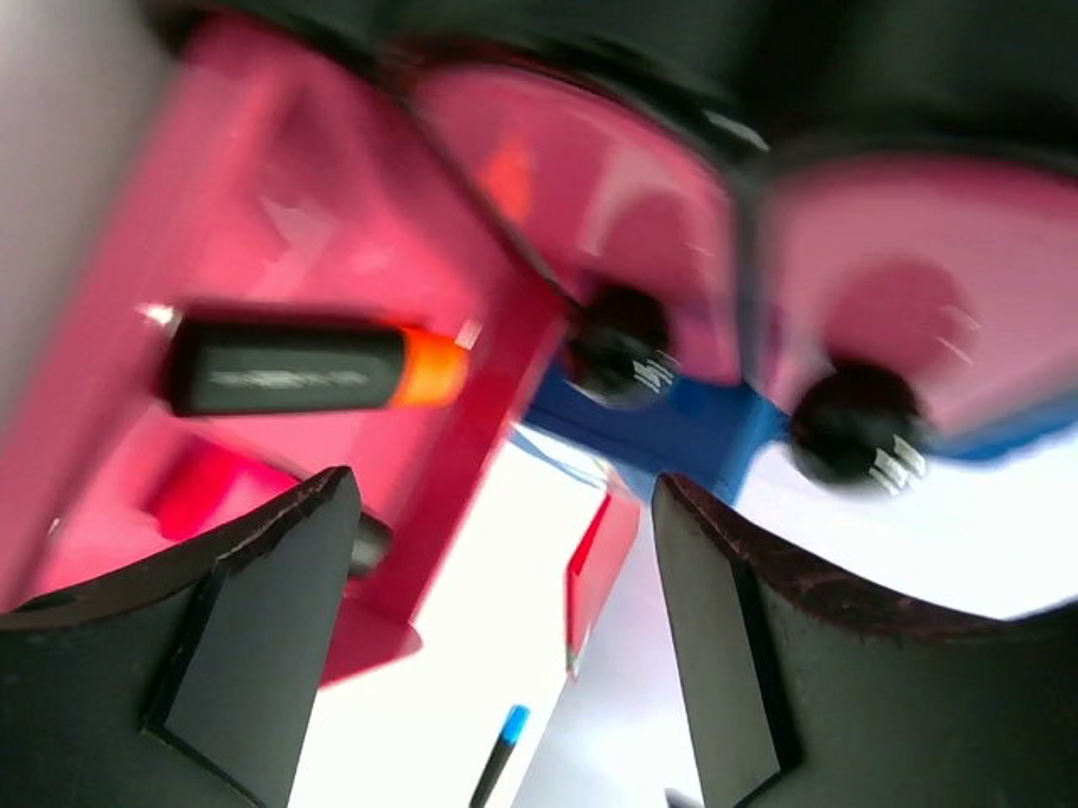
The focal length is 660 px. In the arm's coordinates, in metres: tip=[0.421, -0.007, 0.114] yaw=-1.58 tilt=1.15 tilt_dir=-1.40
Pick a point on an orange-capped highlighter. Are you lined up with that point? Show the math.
Orange-capped highlighter: at (238, 362)
Going straight down, the gripper lands at: (285, 409)
Error right in the image ≈ -0.007 m
Error up in the image ≈ 0.019 m
Image right, in the arm's axes = (cos(yaw), sin(yaw)) = (cos(-1.58), sin(-1.58)) = (-0.009, -1.000)
Image up, in the arm's axes = (-sin(yaw), cos(yaw)) = (1.000, -0.009)
Move = error right × image right + error up × image up = -0.007 × (-0.009, -1.000) + 0.019 × (1.000, -0.009) = (0.019, 0.007) m
New position = tip + move = (0.421, -0.007) + (0.019, 0.007) = (0.440, 0.000) m
Length of the move = √(0.019² + 0.007²) = 0.02025 m
Lined up (within 0.02 m)? 0.02025 ≥ 0.02, so no
